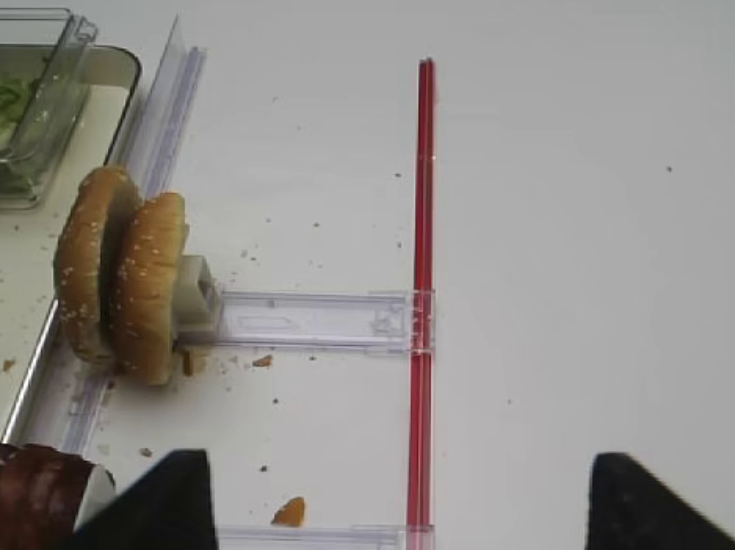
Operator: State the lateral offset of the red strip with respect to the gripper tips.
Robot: 1.0 cm right
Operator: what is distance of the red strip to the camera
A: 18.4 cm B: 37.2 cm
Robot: B
